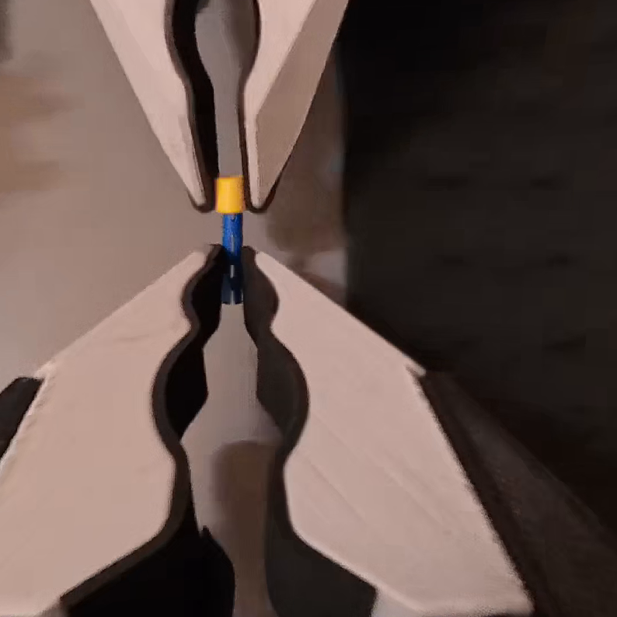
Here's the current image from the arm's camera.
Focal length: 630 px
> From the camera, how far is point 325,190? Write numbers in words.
one hundred eighty-five millimetres
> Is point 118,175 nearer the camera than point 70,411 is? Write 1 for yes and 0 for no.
0
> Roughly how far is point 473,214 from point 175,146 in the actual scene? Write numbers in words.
seventy-seven millimetres
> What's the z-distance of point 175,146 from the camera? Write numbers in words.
one hundred thirty-eight millimetres
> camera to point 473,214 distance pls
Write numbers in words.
one hundred sixty-four millimetres
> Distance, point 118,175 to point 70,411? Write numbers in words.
one hundred fifteen millimetres
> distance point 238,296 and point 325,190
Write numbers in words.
fifty-seven millimetres
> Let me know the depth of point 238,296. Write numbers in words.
one hundred forty-three millimetres
